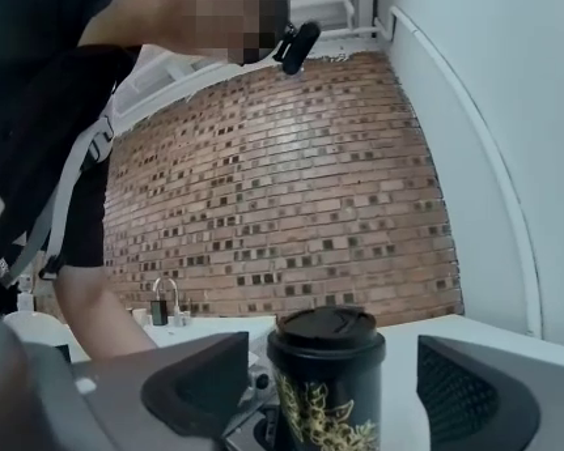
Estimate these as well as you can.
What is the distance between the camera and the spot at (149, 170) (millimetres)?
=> 1365mm
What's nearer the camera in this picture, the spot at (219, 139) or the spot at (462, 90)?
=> the spot at (462, 90)
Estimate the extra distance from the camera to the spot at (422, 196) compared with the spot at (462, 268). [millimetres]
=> 155mm
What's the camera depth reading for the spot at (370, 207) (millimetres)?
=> 810mm
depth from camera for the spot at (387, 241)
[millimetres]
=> 752mm
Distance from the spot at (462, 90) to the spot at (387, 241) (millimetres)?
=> 650mm
